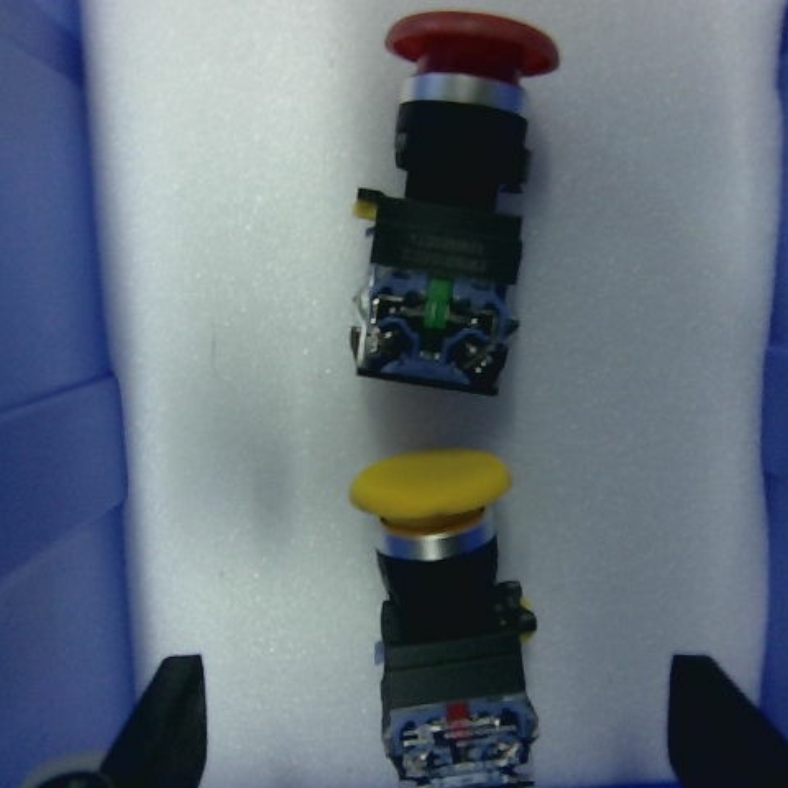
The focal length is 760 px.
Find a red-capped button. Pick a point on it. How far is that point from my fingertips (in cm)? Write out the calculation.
Where the fingertips would meet: pixel (444, 670), depth ≈ 16.0 cm
Red-capped button: pixel (455, 41), depth ≈ 15.5 cm
Forward = object depth − fingertip depth = 15.5 − 16.0 = -0.5 cm
Right of the fingertips ≈ 0.2 cm
Down from the fingertips ≈ -13.0 cm
Straight-line distance = √(forward² + right² + down²) = √((-0.5)² + 0.2² + (-13.0)²) = 13.0 cm
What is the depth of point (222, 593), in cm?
21.0
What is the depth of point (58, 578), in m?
0.176
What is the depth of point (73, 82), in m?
0.187
